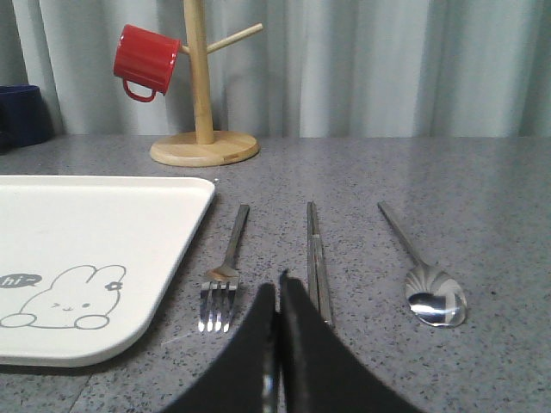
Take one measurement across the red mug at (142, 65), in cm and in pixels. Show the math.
Actual size ≈ 6.7 cm
Edge pixels: (116, 57), (171, 74)
Apparent size = √((171 - 116)² + (74 - 57)²) = 58 px
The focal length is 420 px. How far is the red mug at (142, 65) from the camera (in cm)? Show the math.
Depth = focal length × actual size / apparent size = 420 × 6.7 / 58 = 48.5 cm
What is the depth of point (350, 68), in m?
0.631
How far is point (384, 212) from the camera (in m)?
0.401
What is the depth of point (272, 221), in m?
0.389
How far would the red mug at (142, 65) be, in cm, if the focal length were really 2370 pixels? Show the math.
Depth = focal length × actual size / apparent size = 2370 × 6.7 / 58 = 273.8 cm
